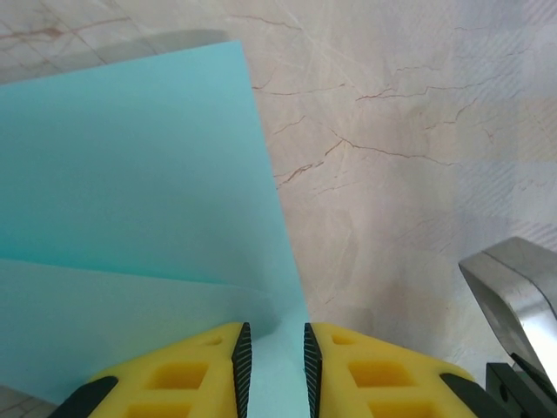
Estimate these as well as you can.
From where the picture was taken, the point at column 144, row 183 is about seven centimetres away.
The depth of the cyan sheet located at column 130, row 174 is seven centimetres.
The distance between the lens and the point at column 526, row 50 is twenty-three centimetres.
